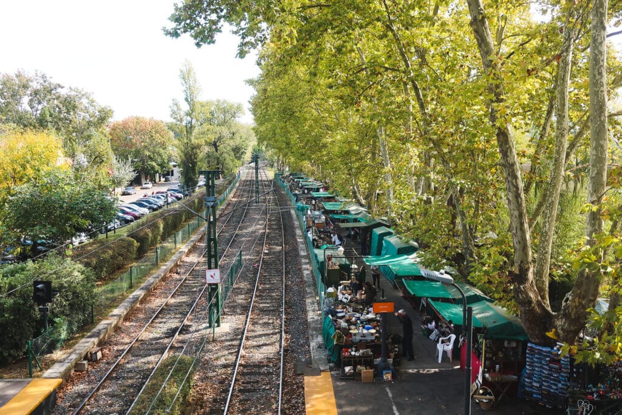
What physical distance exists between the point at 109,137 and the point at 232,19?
45110 mm

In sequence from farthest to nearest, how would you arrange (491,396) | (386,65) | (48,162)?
(48,162) → (386,65) → (491,396)

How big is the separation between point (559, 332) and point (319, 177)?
1959 inches

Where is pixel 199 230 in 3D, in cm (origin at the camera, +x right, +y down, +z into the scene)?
(-898, 186, 3678)

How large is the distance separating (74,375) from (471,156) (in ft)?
42.1

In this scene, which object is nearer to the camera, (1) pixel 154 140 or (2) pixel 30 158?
(2) pixel 30 158

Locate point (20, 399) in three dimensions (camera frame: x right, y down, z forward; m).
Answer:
(-7.19, 4.76, 11.31)

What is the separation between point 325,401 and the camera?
1110 cm

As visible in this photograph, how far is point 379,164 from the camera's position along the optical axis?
27.5 m

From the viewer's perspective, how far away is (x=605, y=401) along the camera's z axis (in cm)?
902

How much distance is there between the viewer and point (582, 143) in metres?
12.0

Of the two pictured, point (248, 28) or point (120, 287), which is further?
point (120, 287)

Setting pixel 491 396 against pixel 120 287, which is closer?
pixel 491 396

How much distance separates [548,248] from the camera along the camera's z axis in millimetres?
9430

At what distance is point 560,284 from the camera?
55.2 feet

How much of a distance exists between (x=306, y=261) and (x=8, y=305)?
15916mm

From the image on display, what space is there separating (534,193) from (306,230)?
51.5ft

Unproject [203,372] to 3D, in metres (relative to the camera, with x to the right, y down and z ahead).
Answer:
(-3.14, 4.83, 13.38)

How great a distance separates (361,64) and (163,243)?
21379 mm

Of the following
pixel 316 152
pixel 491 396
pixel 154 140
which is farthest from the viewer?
pixel 154 140

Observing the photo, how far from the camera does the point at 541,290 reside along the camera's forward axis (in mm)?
9906

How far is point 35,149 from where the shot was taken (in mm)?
24906

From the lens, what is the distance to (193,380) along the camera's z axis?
1261 cm
